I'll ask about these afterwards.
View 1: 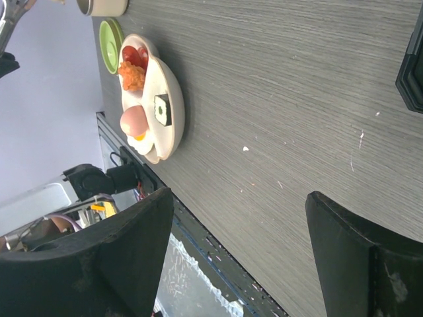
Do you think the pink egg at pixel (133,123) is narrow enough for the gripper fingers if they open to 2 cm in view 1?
no
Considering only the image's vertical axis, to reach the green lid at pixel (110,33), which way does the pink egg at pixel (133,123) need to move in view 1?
up
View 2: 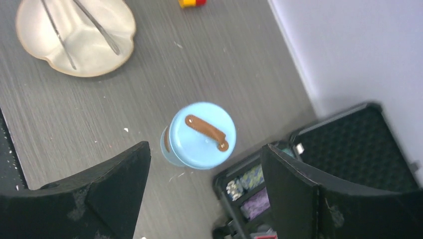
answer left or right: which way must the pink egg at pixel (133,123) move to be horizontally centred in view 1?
right
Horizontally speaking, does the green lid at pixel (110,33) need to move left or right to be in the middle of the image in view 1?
right
